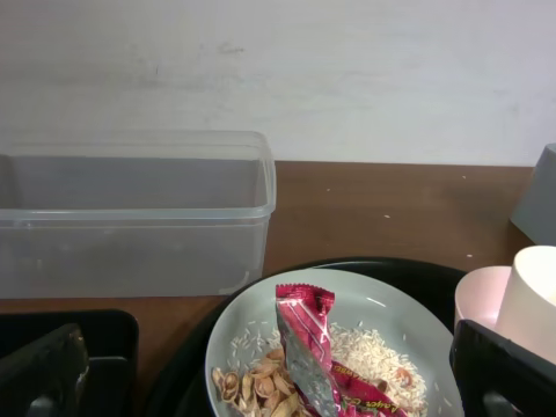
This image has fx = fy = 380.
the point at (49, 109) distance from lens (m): 0.546
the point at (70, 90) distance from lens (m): 0.535
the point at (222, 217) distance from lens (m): 0.286
